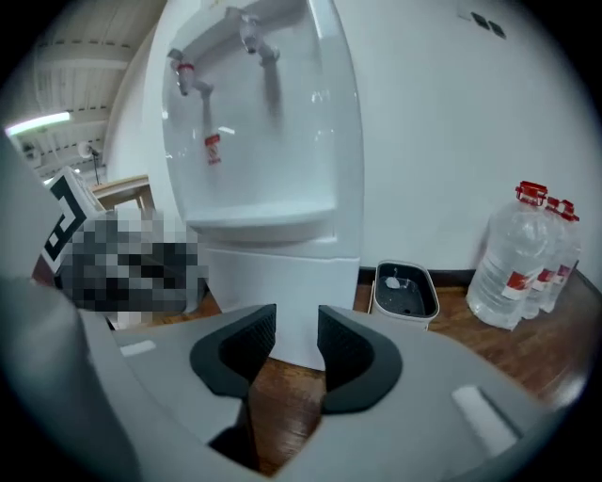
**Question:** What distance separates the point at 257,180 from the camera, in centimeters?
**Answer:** 17.7 centimetres

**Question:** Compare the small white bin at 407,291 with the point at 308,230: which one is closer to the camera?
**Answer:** the point at 308,230

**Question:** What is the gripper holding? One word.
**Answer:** Nothing

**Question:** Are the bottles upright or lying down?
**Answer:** Standing upright

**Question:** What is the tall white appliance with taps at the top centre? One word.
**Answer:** Dispenser

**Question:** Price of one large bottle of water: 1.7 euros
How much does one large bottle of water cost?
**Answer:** One large bottle of water costs 1.7 euros.

